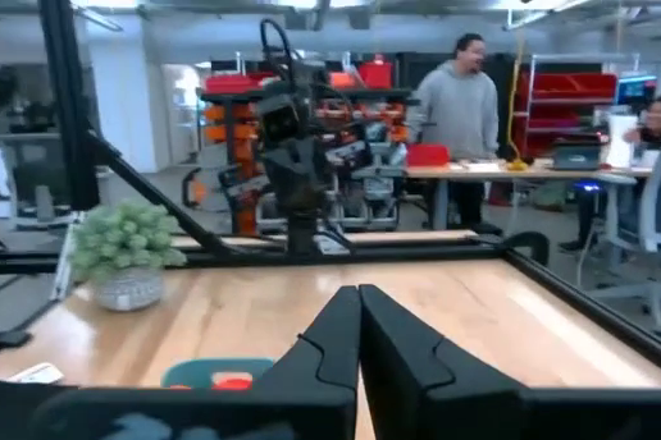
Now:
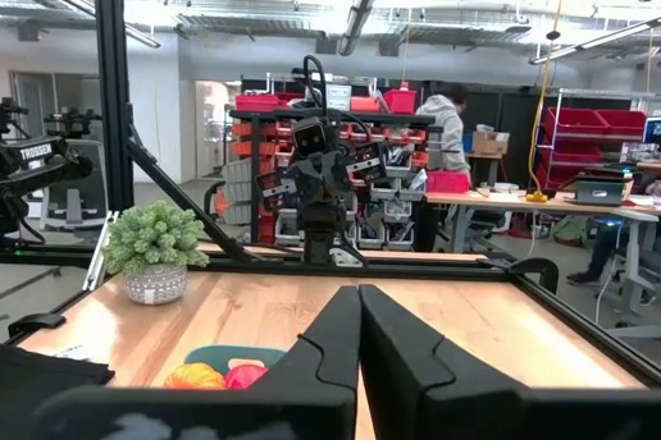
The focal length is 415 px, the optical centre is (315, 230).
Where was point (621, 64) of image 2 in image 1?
[591, 27]
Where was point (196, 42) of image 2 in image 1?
[160, 24]
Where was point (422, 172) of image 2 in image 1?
[401, 146]
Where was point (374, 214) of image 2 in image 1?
[356, 192]
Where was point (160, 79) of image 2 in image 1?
[125, 65]
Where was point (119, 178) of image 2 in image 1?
[81, 176]
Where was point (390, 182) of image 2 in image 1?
[370, 159]
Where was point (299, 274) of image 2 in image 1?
[283, 265]
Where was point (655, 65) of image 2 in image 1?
[625, 26]
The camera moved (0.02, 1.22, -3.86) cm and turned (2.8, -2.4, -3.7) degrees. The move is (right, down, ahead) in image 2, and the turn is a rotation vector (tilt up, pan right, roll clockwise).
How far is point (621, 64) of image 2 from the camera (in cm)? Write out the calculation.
In image 1: (591, 27)
Lens distortion: small
Corrected for the turn = (591, 27) rotated by (-2.8, 2.4, 3.7) degrees = (623, 65)
Parallax in x = 623 - 621 = 2 px, too small to triangulate
Depth by eye ≈ 466.3 cm
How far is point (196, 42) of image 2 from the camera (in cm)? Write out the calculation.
In image 1: (160, 24)
Lens distortion: small
Corrected for the turn = (160, 24) rotated by (-2.8, 2.4, 3.7) degrees = (195, 43)
Parallax in x = 195 - 196 = -1 px, too small to triangulate
Depth by eye ≈ 491.0 cm
